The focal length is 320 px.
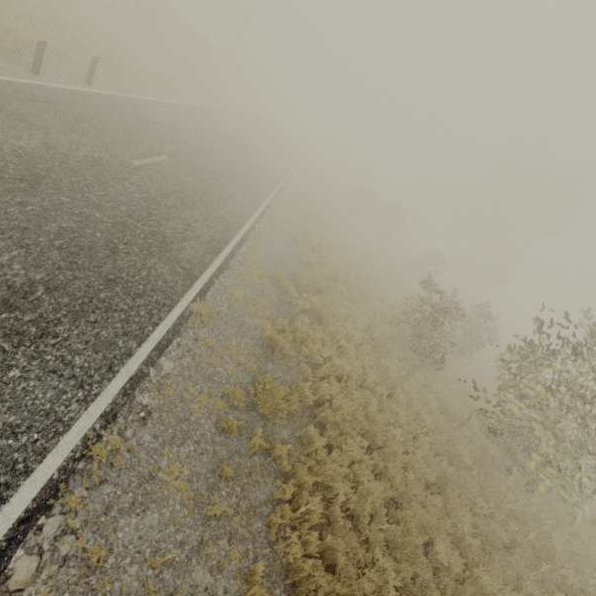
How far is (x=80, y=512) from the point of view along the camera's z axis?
354cm

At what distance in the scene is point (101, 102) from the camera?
37.5 ft

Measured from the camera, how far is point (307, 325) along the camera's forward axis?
29.8 feet

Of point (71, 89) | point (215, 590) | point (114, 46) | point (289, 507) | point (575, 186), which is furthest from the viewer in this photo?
point (575, 186)

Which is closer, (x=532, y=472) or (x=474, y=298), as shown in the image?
(x=532, y=472)

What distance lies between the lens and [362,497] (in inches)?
239

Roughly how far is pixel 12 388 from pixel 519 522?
12662 mm

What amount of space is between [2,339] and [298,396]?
5.12m

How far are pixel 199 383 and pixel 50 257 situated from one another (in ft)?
10.8

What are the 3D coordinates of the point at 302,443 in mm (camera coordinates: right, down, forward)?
(104, 2936, 6392)

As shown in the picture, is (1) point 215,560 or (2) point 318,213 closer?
(1) point 215,560

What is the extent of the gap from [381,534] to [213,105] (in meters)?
28.5

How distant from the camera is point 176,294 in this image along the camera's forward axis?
6.84 meters

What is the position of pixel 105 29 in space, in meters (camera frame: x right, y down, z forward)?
(-11.23, -15.72, 18.96)

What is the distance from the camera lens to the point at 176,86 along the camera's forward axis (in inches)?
837

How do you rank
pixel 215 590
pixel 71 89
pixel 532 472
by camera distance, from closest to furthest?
1. pixel 215 590
2. pixel 71 89
3. pixel 532 472

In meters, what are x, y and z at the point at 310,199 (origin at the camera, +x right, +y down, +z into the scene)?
(0.89, -6.72, 21.83)

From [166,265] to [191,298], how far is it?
1.00m

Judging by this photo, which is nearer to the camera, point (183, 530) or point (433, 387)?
point (183, 530)

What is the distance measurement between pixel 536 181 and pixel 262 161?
3492 cm
